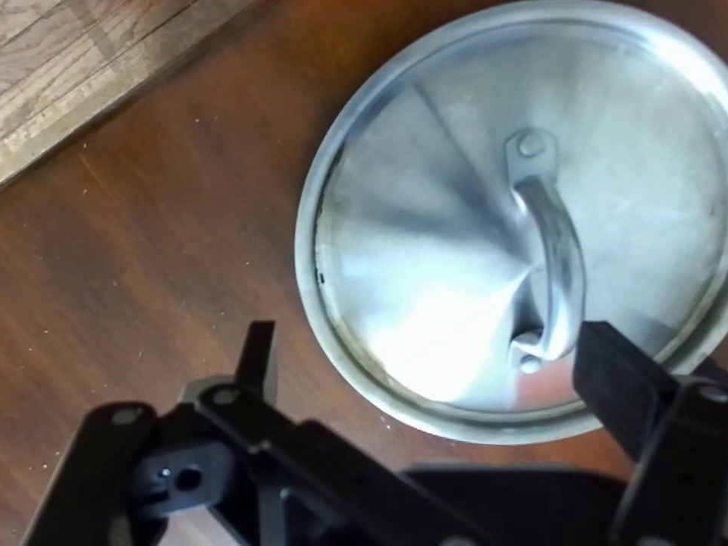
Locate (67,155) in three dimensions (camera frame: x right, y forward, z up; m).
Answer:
(-0.126, 0.227, 0.050)

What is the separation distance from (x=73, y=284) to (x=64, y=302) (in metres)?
0.010

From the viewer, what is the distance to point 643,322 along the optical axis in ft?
0.838

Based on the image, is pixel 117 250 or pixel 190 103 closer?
pixel 190 103

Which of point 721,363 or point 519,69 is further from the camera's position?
point 721,363

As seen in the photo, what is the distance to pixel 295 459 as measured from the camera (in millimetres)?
88

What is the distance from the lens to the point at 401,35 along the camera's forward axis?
0.703ft

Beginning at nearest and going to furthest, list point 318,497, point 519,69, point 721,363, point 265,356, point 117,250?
point 318,497 < point 265,356 < point 519,69 < point 117,250 < point 721,363

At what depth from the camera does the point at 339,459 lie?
8.9cm

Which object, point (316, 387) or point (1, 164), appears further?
point (1, 164)

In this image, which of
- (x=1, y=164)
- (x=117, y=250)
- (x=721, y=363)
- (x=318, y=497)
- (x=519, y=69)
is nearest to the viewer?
(x=318, y=497)

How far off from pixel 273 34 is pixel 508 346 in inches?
6.55

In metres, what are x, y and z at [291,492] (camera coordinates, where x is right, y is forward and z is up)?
(-0.012, 0.089, -0.035)

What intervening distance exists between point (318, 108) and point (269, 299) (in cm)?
8.7

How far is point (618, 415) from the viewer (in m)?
0.142

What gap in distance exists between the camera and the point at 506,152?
0.729 ft

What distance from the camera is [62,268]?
24.5 centimetres

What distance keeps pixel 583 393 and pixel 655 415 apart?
34mm

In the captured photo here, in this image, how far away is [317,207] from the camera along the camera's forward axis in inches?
9.13

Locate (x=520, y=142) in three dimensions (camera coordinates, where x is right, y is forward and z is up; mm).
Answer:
(59, 218, 50)

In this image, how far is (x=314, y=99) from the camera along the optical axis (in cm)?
22.2

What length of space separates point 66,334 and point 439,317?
0.177m
